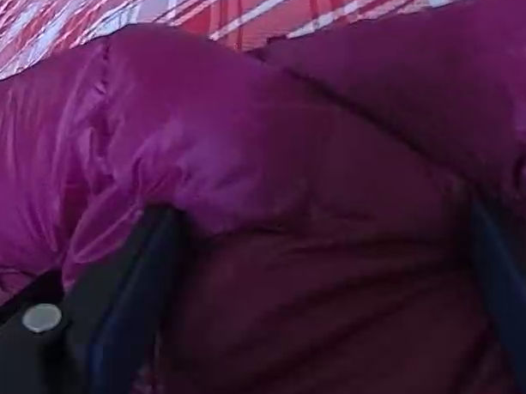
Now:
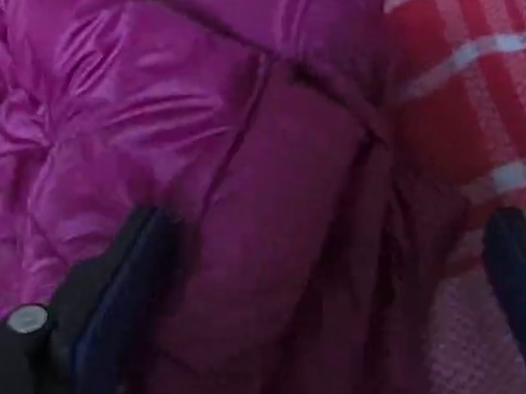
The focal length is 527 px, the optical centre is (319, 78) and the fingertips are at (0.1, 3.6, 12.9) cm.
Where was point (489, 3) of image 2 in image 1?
out of view
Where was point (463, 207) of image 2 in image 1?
out of view
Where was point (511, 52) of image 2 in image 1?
out of view
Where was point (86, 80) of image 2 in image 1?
[210, 179]
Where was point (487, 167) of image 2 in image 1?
out of view
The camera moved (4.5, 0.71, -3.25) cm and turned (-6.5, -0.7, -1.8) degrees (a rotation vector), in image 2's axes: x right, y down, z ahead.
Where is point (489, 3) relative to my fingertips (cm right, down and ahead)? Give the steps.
Same point in image 1: out of view, so can't triangulate
Depth ≈ 16.4 cm
Right of the camera ≈ 5.5 cm
Down from the camera ≈ -2.4 cm
From the fingertips = (right, down, depth) − fingertips = (5.5, -2.4, 16.4) − (0.1, 3.6, 12.9) = (5.4, -6.0, 3.5) cm
Would closing now pinch that exact spot? no
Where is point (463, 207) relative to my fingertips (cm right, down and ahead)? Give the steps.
Same point in image 1: out of view, so can't triangulate
Depth ≈ 13.1 cm
Right of the camera ≈ 3.8 cm
Down from the camera ≈ 3.4 cm
From the fingertips = (right, down, depth) − fingertips = (3.8, 3.4, 13.1) − (0.1, 3.6, 12.9) = (3.7, -0.2, 0.2) cm
Would closing now pinch that exact spot? maybe
